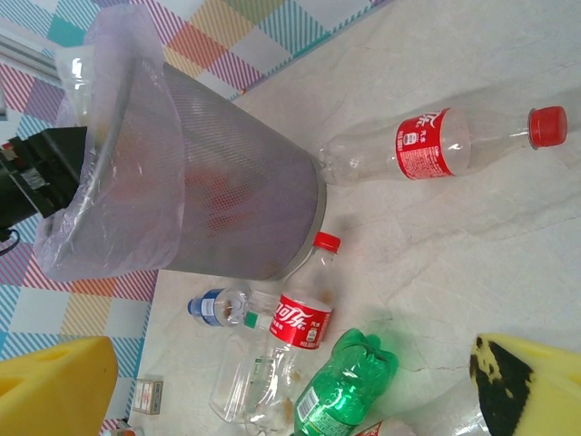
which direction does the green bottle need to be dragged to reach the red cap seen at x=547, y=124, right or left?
right
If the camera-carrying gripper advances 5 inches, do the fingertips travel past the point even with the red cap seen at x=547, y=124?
No.
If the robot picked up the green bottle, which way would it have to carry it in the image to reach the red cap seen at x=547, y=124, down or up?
up
